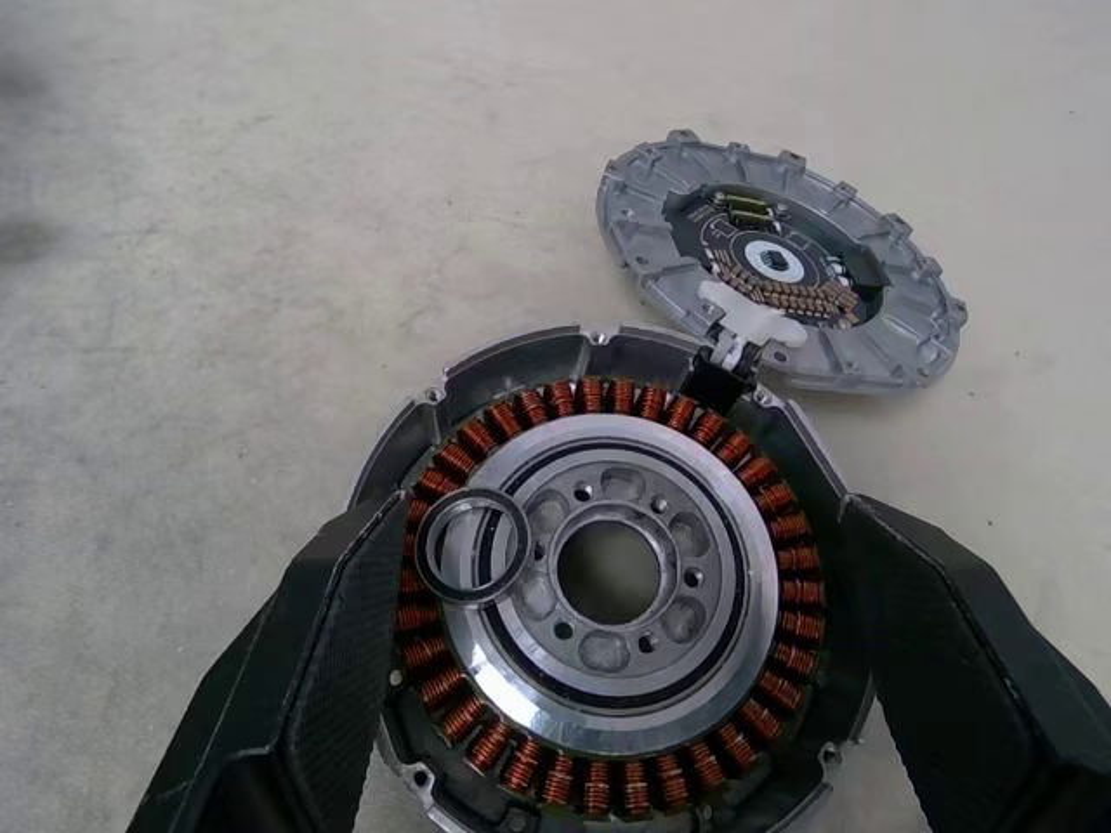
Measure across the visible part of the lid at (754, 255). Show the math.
Actual size ≈ 7.9 cm
Opposite edges: (606, 167), (946, 370)
Apparent size = √((946 − 606)² + (370 − 167)²) = 396 px
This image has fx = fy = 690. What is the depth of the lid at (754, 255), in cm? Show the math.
Distance from the camera = focal length × actual size / apparent size = 690 × 7.9 / 396 = 13.8 cm
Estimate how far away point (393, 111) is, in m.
0.182
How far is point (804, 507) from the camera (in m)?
0.113
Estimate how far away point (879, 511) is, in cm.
9.5
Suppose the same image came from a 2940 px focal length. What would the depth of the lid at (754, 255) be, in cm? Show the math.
Distance from the camera = focal length × actual size / apparent size = 2940 × 7.9 / 396 = 58.7 cm
